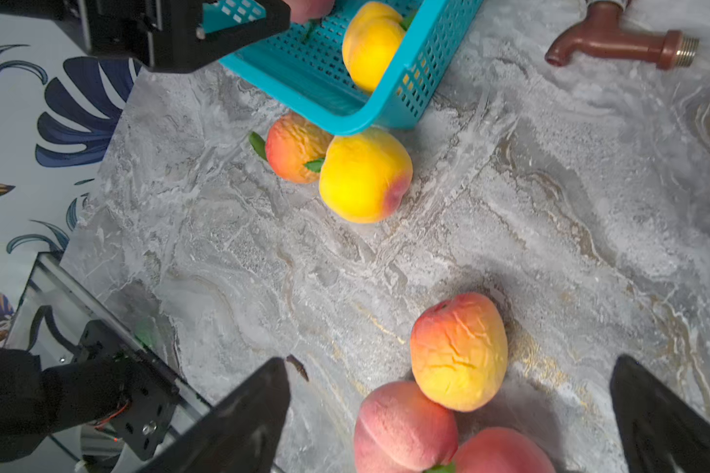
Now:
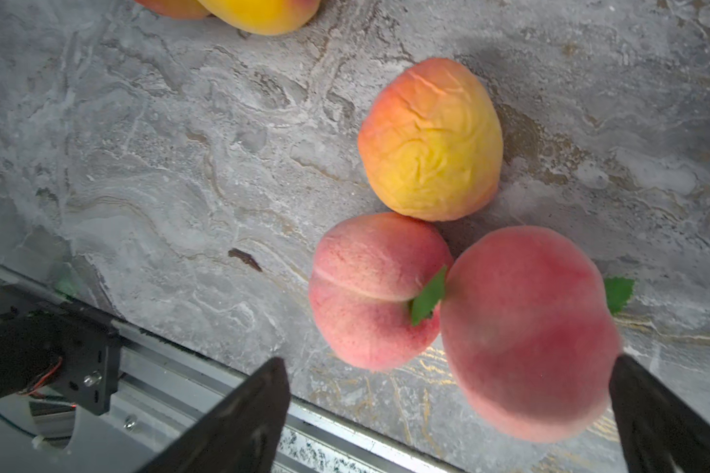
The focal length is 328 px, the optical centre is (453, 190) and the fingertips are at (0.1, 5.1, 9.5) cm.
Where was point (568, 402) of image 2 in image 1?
out of view
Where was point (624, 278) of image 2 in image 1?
out of view
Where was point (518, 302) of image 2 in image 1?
out of view
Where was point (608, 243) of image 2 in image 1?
[573, 451]
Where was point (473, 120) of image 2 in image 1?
[489, 359]
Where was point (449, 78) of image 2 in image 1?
[478, 324]
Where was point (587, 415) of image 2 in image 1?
out of view
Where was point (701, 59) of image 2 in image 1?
[652, 338]
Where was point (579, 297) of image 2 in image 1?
out of view
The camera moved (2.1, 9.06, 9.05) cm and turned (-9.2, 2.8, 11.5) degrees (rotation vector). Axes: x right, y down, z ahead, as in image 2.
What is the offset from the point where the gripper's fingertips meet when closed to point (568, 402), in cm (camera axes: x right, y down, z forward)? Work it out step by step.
In image 1: out of view, so can't triangulate
Depth by eye ~ 11.0 cm
Right of the camera ~ 3.9 cm
Down from the camera ~ 6.7 cm
From the fingertips = (right, down, depth) - fingertips = (3.9, 6.7, 11.0) - (0.1, 5.1, 9.5) = (3.8, 1.6, 1.5) cm
Between the fingers? no
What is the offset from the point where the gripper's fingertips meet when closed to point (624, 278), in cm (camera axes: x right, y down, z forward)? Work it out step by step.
In image 1: out of view, so can't triangulate
Depth by eye ~ 16.3 cm
Right of the camera ~ 8.5 cm
Down from the camera ~ 4.1 cm
From the fingertips = (right, down, depth) - fingertips = (8.5, 4.1, 16.3) - (0.1, 5.1, 9.5) = (8.4, -1.0, 6.8) cm
Between the fingers? no
